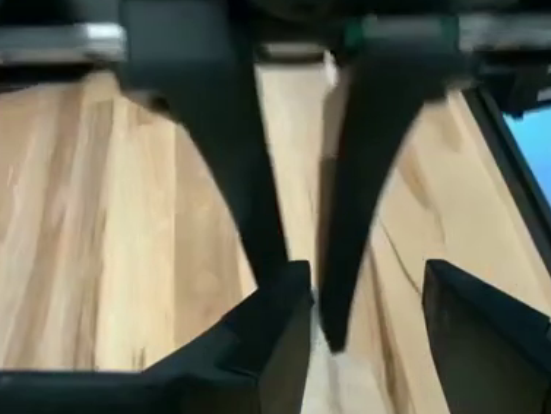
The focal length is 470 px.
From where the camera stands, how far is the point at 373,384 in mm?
256

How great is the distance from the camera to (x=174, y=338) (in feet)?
0.97

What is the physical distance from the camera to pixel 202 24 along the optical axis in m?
0.10

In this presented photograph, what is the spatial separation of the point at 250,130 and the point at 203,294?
0.22 metres

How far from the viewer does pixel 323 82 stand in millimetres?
391

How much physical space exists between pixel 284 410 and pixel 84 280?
0.955 feet

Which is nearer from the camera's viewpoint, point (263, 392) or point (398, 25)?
point (263, 392)

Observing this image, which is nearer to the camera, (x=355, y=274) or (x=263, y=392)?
(x=263, y=392)

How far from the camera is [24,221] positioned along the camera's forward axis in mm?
374

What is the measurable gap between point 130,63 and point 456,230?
0.25 metres

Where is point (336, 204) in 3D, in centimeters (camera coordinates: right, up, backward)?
(1.5, 0.1, -11.4)

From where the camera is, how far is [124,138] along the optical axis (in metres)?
0.40

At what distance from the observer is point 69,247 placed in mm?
352

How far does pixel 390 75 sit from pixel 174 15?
0.05 m

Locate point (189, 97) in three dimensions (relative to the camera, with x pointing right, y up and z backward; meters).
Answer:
(-0.019, 0.024, -0.104)

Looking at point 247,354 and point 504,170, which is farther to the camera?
point 504,170

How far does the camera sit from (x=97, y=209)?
1.199 ft

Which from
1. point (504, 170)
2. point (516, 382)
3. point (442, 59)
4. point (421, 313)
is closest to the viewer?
point (516, 382)

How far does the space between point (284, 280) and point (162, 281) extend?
243 mm

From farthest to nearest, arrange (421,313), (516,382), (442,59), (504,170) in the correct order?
(504,170), (421,313), (442,59), (516,382)

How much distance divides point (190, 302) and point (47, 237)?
131 mm

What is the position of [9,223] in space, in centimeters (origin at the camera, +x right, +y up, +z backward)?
(-20.3, -1.2, -37.6)

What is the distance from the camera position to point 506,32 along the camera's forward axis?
11.8cm
